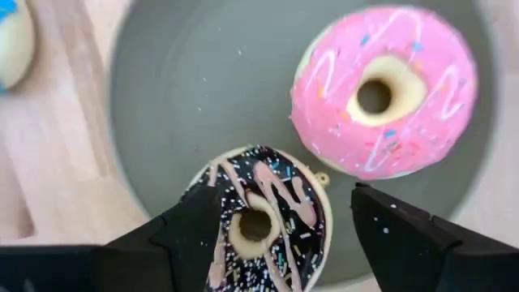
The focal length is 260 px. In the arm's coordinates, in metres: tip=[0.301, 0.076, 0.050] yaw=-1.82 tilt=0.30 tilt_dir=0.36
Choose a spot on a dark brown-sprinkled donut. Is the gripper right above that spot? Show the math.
Dark brown-sprinkled donut: pixel (258, 219)
Spot straight below the gripper: (288, 182)
Gap right in the picture ≈ -0.014 m
Gap up in the picture ≈ -0.020 m
Picture right, in the arm's axes = (cos(yaw), sin(yaw)) = (cos(-1.82), sin(-1.82)) = (-0.247, -0.969)
Picture up, in the arm's axes = (-sin(yaw), cos(yaw)) = (0.969, -0.247)
Move = gap right * picture right + gap up * picture up = -0.014 * (-0.247, -0.969) + (-0.020) * (0.969, -0.247) = (-0.016, 0.019) m
New position = tip + move = (0.301, 0.076) + (-0.016, 0.019) = (0.285, 0.095) m
Distance to move = sqrt((-0.016)^2 + 0.019^2) = 0.025 m
Lined up (within 0.02 m)? 0.025 >= 0.02, so no
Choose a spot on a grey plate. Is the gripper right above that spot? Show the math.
Grey plate: pixel (187, 90)
Spot straight below the gripper: (288, 182)
Gap right in the picture ≈ -0.065 m
Gap up in the picture ≈ 0.048 m
Picture right, in the arm's axes = (cos(yaw), sin(yaw)) = (cos(-1.82), sin(-1.82)) = (-0.247, -0.969)
Picture up, in the arm's axes = (-sin(yaw), cos(yaw)) = (0.969, -0.247)
Move = gap right * picture right + gap up * picture up = -0.065 * (-0.247, -0.969) + 0.048 * (0.969, -0.247) = (0.063, 0.051) m
New position = tip + move = (0.301, 0.076) + (0.063, 0.051) = (0.364, 0.127) m
Distance to move = sqrt(0.063^2 + 0.051^2) = 0.081 m
Lined up (within 0.02 m)? 0.081 >= 0.02, so no
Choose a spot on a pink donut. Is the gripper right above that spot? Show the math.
Pink donut: pixel (381, 90)
Spot straight below the gripper: (288, 182)
Gap right in the picture ≈ 0.046 m
Gap up in the picture ≈ 0.046 m
Picture right, in the arm's axes = (cos(yaw), sin(yaw)) = (cos(-1.82), sin(-1.82)) = (-0.247, -0.969)
Picture up, in the arm's axes = (-sin(yaw), cos(yaw)) = (0.969, -0.247)
Move = gap right * picture right + gap up * picture up = 0.046 * (-0.247, -0.969) + 0.046 * (0.969, -0.247) = (0.033, -0.056) m
New position = tip + move = (0.301, 0.076) + (0.033, -0.056) = (0.334, 0.020) m
Distance to move = sqrt(0.033^2 + (-0.056)^2) = 0.065 m
Lined up (within 0.02 m)? 0.065 >= 0.02, so no
